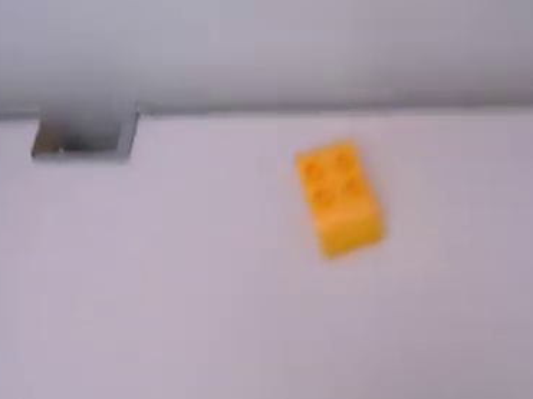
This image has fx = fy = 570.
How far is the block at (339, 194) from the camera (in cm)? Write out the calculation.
True size ≈ 5.6 cm
Edge pixels: (325, 147), (356, 247)
Size in pixels = √((356 − 325)² + (247 − 147)²) = 105 px
Distance = focal length × true size / size in pixels = 570 × 5.6 / 105 = 30.4 cm
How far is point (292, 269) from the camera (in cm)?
29.6
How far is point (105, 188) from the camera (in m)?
0.331
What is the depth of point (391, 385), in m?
0.265
